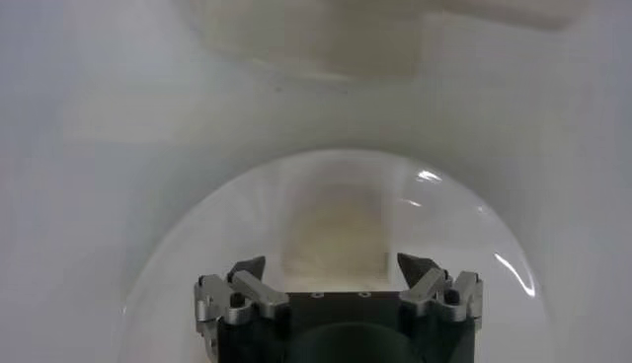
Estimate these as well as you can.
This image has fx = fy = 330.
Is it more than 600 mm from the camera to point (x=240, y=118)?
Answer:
no
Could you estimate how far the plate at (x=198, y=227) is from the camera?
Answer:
The z-distance from the camera to the plate at (x=198, y=227) is 220 mm.
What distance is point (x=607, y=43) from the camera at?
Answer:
Looking through the camera, point (x=607, y=43) is about 275 mm away.
